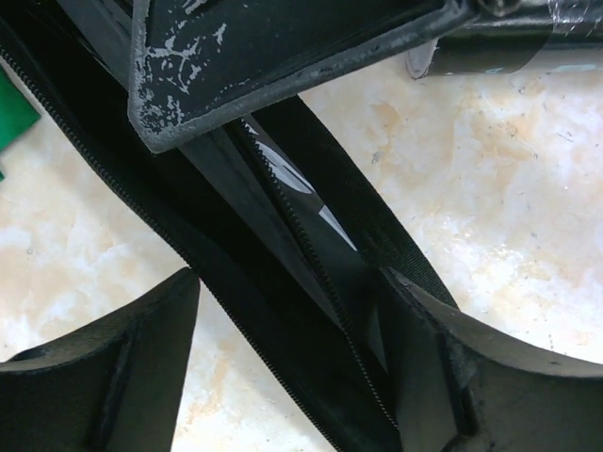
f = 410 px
* **distance camera to the point at (476,227):** 26 centimeters
* **Distance (the point at (476,227), the point at (441,324)):** 19 centimeters
* **depth gap the point at (584,91) vs the point at (441,324):** 17 centimeters
